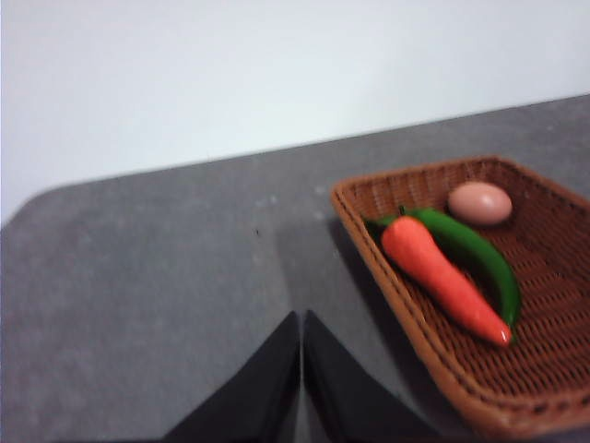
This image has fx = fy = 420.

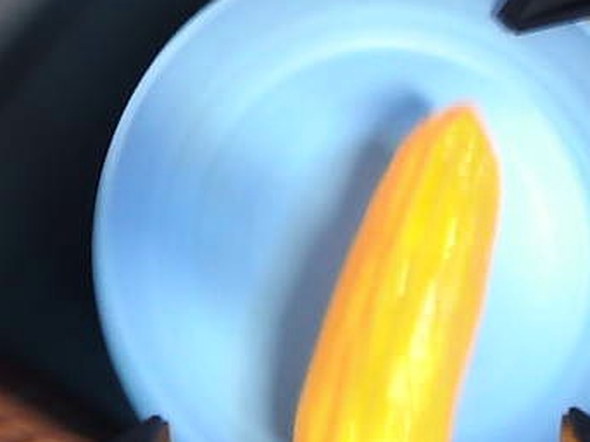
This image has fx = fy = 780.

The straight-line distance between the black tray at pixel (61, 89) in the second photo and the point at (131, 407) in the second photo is 5.0in.
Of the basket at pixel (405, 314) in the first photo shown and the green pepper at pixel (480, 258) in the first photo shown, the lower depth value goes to the basket.
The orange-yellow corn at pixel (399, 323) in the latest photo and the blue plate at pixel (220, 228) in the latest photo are 3.3in apart.
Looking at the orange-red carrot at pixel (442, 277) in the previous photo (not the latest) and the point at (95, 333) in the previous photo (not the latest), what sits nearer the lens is the orange-red carrot at pixel (442, 277) in the previous photo (not the latest).
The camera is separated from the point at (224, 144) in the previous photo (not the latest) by 28.4in.
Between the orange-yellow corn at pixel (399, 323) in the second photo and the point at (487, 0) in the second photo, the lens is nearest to the orange-yellow corn at pixel (399, 323) in the second photo.
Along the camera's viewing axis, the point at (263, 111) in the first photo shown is 27.9in out.
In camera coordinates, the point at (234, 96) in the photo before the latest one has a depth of 27.0in.
